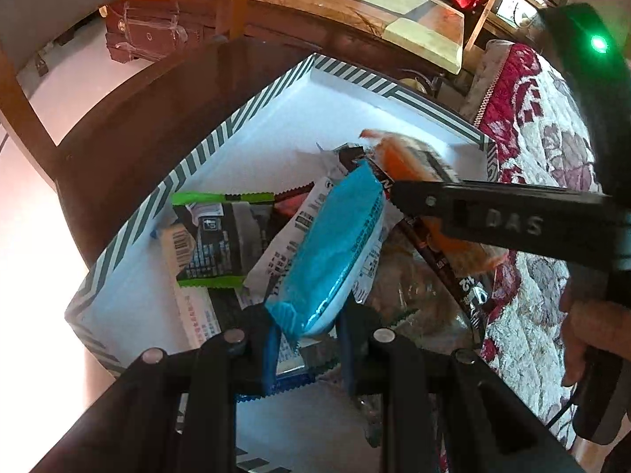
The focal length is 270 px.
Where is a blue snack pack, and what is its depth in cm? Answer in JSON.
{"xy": [334, 247], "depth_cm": 9.3}
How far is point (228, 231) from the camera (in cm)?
12.9
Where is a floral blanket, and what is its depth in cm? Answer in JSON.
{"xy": [519, 101], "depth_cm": 34.9}
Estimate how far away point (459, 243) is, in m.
0.132
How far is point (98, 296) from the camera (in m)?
0.125
